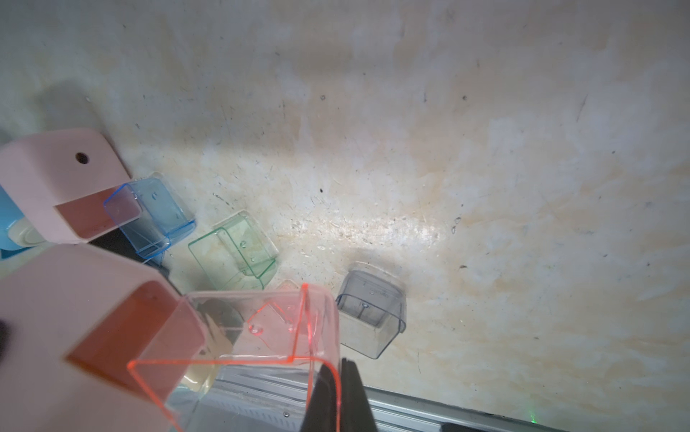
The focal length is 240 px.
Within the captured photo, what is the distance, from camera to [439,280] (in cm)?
19.0

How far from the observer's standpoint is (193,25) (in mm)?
150

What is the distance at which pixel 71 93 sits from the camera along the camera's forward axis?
0.650 feet

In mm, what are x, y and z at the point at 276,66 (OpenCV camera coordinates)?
(-39, -94, 148)

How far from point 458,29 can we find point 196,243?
10.33 inches

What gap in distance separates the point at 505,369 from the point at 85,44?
414mm

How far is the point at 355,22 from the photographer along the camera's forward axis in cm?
12.8

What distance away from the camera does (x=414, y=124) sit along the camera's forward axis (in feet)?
0.47

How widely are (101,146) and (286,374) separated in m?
0.30

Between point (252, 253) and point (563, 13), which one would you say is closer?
point (563, 13)

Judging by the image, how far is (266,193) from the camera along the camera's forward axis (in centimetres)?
19.4

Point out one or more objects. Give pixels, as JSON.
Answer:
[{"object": "clear orange-rimmed tray", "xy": [262, 336]}]

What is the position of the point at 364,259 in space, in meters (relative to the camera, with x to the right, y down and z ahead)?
(0.020, 0.023, 0.199)

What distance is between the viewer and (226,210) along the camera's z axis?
21.4 cm

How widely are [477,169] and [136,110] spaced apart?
0.25m

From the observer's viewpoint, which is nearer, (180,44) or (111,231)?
(180,44)

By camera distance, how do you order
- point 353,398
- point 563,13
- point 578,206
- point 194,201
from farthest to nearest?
point 194,201, point 578,206, point 563,13, point 353,398

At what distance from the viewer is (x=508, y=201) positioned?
149mm
